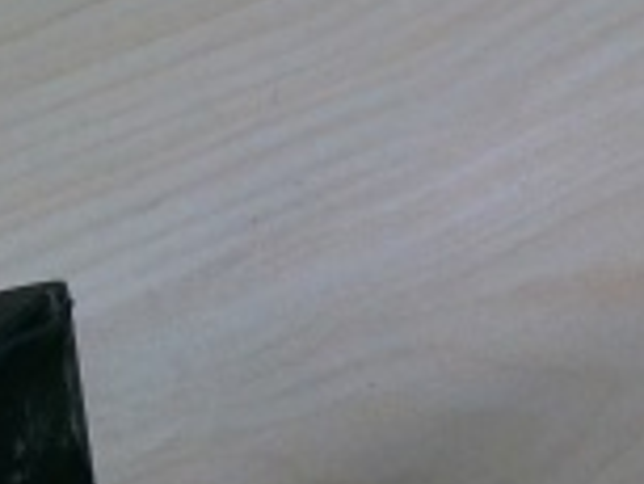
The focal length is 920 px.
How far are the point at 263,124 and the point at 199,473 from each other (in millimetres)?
70

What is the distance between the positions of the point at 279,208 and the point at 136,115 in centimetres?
3.5

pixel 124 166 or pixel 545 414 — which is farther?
pixel 124 166

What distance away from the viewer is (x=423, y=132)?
7.42 inches

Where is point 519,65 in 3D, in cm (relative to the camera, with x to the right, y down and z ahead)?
(4.2, -3.7, 19.3)

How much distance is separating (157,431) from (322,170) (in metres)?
0.059

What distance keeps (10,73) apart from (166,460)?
8.5 centimetres

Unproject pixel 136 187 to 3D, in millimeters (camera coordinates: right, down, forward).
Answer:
(-35, -10, 187)

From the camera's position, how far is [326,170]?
186 millimetres

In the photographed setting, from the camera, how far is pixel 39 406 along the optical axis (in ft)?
0.287

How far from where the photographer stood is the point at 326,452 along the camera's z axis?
0.543 feet

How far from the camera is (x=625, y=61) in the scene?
19.3 centimetres

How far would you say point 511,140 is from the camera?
18.7 centimetres

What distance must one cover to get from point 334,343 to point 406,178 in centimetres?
3.7

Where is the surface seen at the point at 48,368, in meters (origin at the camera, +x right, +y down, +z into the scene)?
(-0.025, 0.012, 0.089)

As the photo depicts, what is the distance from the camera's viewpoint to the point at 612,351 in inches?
6.68

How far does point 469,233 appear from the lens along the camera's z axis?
0.180 meters

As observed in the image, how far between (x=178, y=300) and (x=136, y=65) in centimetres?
5.2

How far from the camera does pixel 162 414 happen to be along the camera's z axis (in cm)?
17.0
